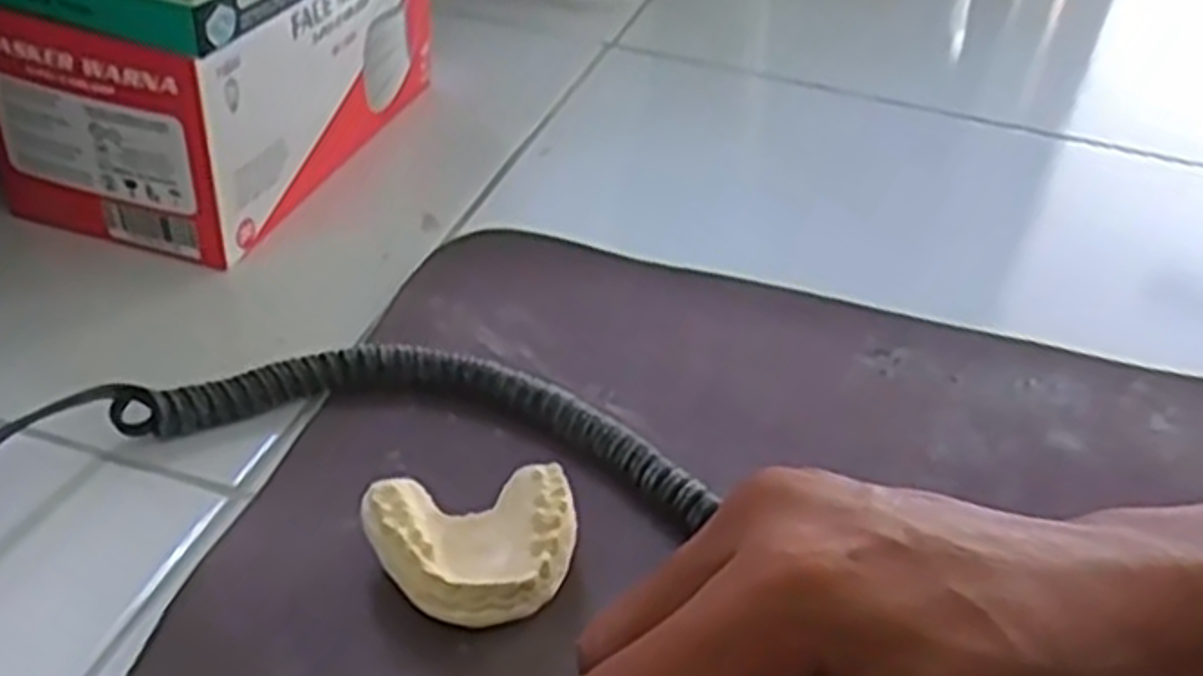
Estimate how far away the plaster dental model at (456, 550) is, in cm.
33.3
